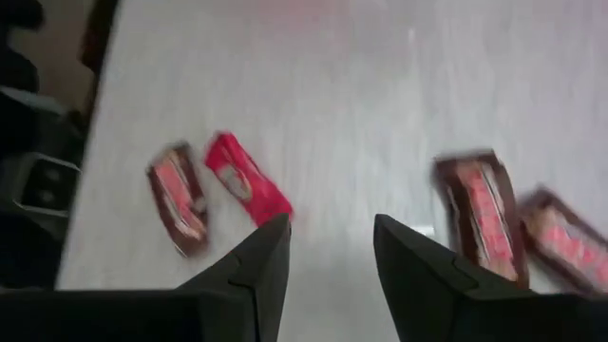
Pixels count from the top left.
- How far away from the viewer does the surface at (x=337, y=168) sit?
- 23.0cm
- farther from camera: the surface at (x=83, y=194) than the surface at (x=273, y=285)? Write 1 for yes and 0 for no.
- 1
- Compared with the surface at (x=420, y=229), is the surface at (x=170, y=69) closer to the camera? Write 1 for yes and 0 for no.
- 0
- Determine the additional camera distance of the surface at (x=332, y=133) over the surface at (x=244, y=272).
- 17.5cm
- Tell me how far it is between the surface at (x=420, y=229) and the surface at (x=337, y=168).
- 7.2cm
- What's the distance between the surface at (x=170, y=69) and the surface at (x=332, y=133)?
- 16.8cm
